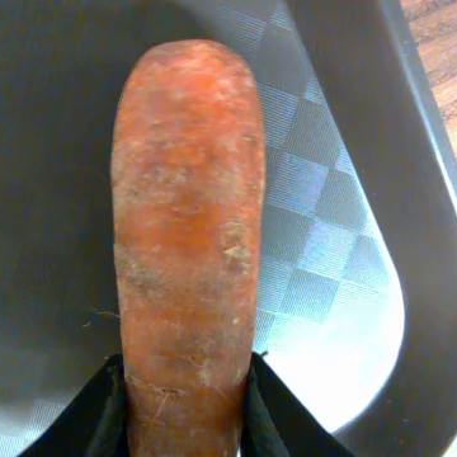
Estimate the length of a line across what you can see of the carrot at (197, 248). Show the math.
True span: about 2.7 cm
Edges: (114, 248), (258, 248)
Apparent span = 258 - 114 = 144 px
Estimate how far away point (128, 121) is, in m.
0.075
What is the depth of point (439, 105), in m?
0.096
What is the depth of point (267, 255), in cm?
9.8
